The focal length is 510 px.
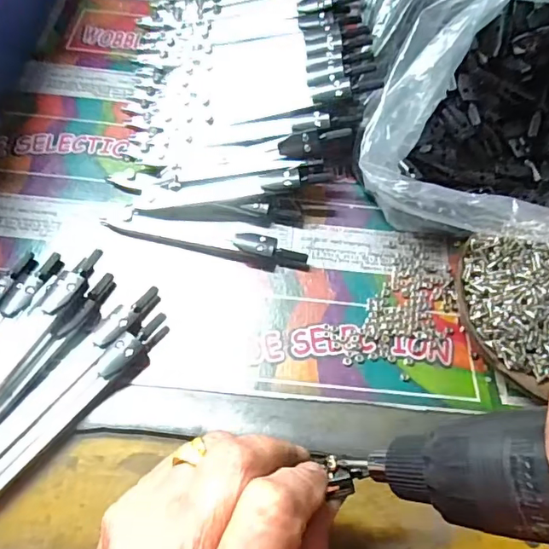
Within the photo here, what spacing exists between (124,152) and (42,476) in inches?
7.42

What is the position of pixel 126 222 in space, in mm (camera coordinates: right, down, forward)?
(-82, -29, 282)

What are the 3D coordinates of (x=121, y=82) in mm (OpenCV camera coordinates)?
(-104, -131, 345)

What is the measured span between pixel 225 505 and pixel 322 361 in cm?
11.0

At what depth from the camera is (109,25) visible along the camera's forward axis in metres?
0.375

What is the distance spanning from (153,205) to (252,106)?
84mm

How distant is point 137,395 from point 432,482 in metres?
0.144

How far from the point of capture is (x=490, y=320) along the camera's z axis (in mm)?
245

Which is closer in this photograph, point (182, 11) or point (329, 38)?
point (329, 38)

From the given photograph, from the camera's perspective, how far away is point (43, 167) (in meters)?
0.305

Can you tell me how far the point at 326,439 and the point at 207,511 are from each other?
86mm

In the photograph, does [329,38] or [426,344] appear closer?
[426,344]

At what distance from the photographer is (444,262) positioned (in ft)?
0.934

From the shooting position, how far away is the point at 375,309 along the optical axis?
0.266 metres

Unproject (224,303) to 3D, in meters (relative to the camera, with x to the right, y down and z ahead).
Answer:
(-0.026, 0.015, 0.269)

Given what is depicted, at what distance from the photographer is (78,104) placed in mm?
334

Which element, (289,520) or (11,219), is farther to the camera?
(11,219)

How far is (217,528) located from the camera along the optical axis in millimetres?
148

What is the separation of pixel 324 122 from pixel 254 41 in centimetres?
8.3

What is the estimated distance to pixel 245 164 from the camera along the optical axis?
0.956 feet

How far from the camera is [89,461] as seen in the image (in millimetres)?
222

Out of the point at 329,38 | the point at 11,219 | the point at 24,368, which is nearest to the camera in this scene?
the point at 24,368

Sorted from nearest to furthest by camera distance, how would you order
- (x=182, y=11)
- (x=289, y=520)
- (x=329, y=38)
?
1. (x=289, y=520)
2. (x=329, y=38)
3. (x=182, y=11)
